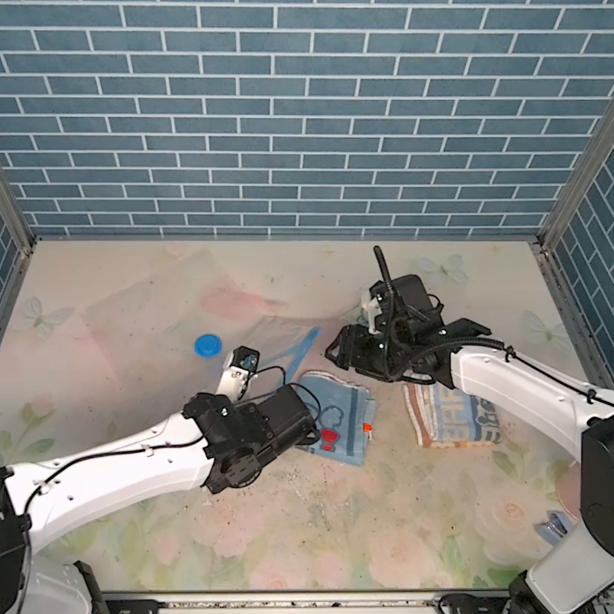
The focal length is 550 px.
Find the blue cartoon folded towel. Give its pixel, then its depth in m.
(344, 412), 0.946 m
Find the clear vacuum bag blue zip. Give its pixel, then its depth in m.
(166, 342), 1.067 m
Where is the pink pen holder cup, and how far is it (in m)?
(558, 525), 0.830 m
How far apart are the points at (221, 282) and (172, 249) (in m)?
0.150
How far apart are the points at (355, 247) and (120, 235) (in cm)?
54.1
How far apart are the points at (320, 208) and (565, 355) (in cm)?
56.8
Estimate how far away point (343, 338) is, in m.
0.829
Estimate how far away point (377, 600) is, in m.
0.789
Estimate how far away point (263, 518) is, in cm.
85.1
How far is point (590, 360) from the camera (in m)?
1.090
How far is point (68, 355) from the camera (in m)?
1.047
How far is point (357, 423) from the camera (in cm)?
92.1
